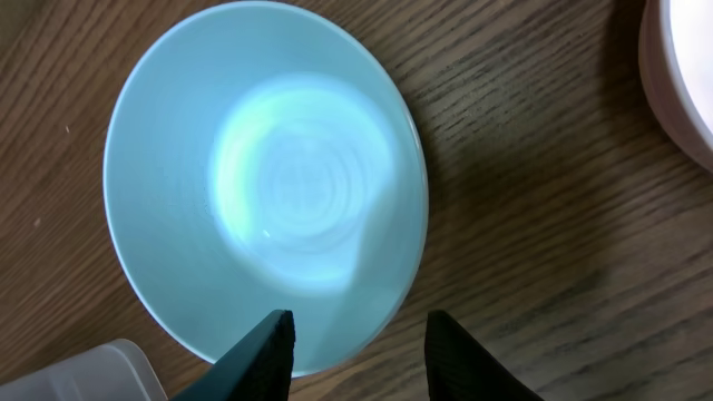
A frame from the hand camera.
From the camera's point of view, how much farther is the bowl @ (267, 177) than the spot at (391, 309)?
Roughly 59 millimeters.
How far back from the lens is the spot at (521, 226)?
Roughly 134 millimeters.
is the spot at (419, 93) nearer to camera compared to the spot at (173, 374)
Yes.
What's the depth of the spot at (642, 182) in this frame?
Roughly 121 millimeters.
